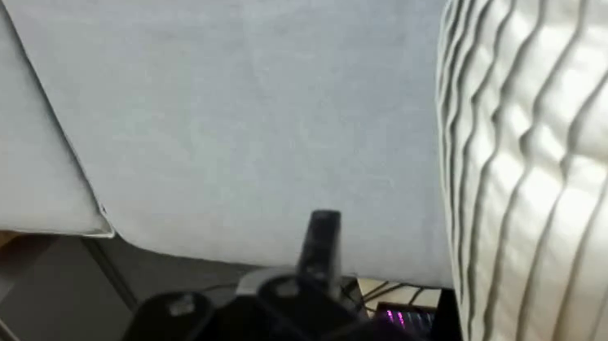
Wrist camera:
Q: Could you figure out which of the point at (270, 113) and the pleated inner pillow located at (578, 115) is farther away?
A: the point at (270, 113)
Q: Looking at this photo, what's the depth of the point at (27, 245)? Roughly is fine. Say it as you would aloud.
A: one hundred sixty-three centimetres
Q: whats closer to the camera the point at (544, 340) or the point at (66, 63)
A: the point at (544, 340)
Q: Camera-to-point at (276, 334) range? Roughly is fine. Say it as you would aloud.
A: eleven centimetres
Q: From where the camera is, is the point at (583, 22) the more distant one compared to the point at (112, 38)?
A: no
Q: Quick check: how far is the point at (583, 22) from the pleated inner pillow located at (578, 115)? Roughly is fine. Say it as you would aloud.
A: three centimetres
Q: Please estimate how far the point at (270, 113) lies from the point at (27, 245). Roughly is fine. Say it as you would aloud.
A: one hundred thirty centimetres
